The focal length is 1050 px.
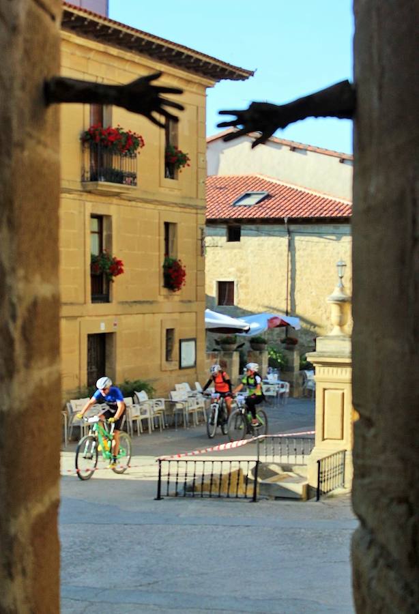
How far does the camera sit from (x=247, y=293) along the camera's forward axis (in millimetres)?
34969

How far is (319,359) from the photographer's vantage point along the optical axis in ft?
47.0

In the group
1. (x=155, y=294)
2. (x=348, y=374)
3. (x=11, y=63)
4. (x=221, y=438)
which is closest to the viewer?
(x=11, y=63)

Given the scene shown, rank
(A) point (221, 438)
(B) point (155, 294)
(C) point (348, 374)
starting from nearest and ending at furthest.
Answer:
1. (C) point (348, 374)
2. (A) point (221, 438)
3. (B) point (155, 294)

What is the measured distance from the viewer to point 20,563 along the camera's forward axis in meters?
3.52

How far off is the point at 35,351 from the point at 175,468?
12258 mm

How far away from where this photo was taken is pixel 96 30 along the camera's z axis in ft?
69.2

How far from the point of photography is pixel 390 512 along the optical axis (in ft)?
11.9

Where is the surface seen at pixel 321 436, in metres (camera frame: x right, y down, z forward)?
(1.54, 1.78, 14.39)

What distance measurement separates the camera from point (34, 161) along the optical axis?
3588 mm

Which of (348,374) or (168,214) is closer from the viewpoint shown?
(348,374)

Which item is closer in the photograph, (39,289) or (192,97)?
(39,289)

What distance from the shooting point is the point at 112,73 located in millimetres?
21969

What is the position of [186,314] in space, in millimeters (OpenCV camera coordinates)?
(-539, 185, 24766)

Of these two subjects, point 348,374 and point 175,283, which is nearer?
point 348,374

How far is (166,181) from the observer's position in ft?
77.9

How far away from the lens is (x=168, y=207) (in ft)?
78.3

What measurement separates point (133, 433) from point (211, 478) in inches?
236

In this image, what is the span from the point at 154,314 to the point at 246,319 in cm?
589

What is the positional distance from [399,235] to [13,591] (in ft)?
5.74

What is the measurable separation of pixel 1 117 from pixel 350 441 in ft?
38.1

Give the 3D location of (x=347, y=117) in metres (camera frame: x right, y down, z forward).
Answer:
(0.51, -0.70, 3.91)

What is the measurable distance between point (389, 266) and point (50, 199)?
1227mm
